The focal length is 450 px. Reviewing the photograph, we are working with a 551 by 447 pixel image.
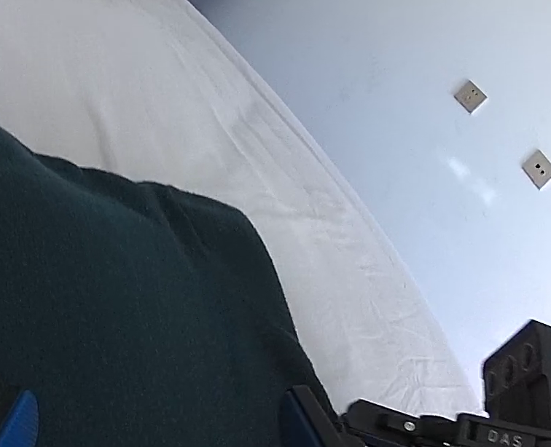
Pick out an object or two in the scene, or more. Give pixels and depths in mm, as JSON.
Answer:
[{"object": "dark green knitted garment", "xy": [83, 338], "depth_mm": 165}]

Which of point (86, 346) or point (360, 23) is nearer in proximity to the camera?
point (86, 346)

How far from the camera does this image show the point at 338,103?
151.2cm

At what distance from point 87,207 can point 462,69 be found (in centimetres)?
134.6

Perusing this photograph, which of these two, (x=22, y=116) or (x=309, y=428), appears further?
(x=22, y=116)

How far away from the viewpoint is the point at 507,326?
3.778 ft

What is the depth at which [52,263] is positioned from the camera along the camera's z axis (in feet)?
0.568

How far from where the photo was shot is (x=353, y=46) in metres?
1.482

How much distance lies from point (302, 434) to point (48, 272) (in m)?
0.127

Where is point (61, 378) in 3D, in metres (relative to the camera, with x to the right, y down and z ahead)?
(-0.079, 0.059, 0.147)

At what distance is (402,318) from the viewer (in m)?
0.479

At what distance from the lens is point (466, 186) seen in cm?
125.0

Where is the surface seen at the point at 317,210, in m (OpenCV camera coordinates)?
(0.049, -0.016, 0.512)

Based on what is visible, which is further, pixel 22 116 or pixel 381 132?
pixel 381 132

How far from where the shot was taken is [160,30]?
642 mm

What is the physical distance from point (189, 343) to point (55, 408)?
8.3 centimetres

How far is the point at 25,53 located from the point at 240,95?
14.05 inches

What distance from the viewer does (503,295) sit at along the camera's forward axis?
116.6 cm
